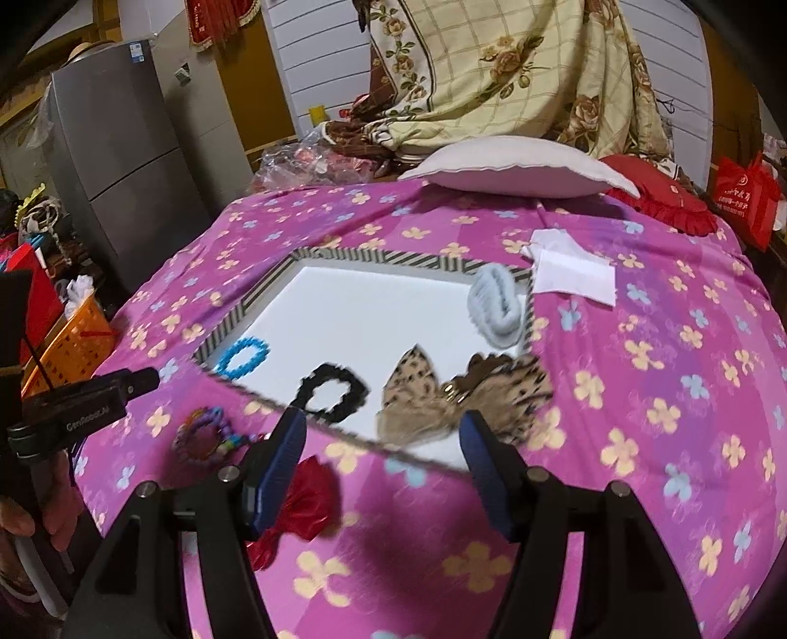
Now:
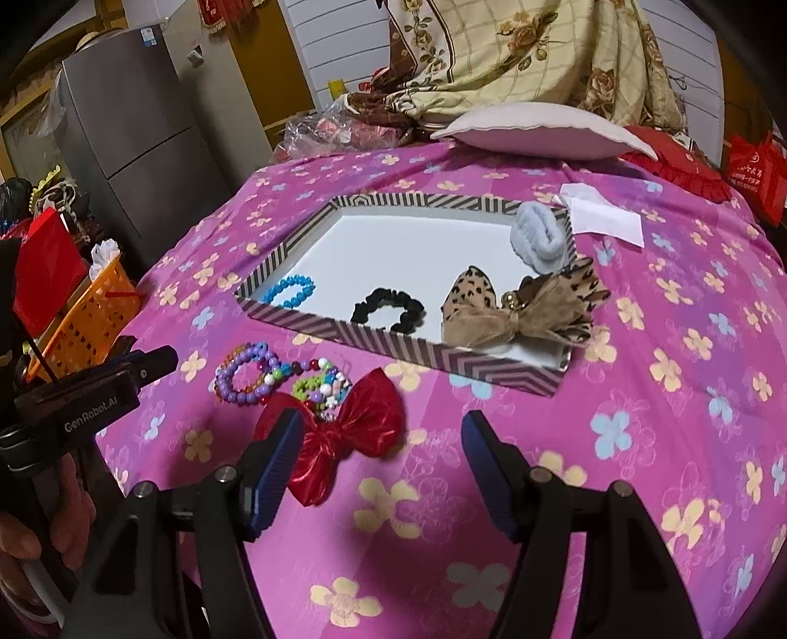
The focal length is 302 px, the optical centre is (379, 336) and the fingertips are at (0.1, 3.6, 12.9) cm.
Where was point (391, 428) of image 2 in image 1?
[323, 515]
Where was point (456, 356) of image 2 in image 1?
[387, 451]
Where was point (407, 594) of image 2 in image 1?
out of view
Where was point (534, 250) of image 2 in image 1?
[488, 323]
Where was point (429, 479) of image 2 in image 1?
[358, 559]
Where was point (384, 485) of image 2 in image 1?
[320, 559]
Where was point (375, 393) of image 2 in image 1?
[309, 481]
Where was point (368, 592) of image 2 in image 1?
out of view
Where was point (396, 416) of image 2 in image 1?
[328, 503]
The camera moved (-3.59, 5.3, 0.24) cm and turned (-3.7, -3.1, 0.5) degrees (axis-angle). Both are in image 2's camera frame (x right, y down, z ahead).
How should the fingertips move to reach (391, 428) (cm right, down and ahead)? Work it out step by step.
Same point in image 1: (323, 515)
Lens distortion: too large to triangulate
Depth ~ 18.9 cm
Right of the camera ~ 0.7 cm
Down from the camera ~ 6.0 cm
From the fingertips = (right, down, depth) - fingertips = (0.7, 6.0, 18.9) - (0.1, 3.6, 12.9) = (0.6, 2.4, 6.0) cm
Between the fingers? no
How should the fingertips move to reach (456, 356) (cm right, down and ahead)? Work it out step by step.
Same point in image 1: (387, 451)
Lens distortion: too large to triangulate
Depth ~ 20.2 cm
Right of the camera ~ 5.3 cm
Down from the camera ~ 1.4 cm
From the fingertips = (right, down, depth) - fingertips = (5.3, 1.4, 20.2) - (0.1, 3.6, 12.9) = (5.2, -2.2, 7.3) cm
Between the fingers? no
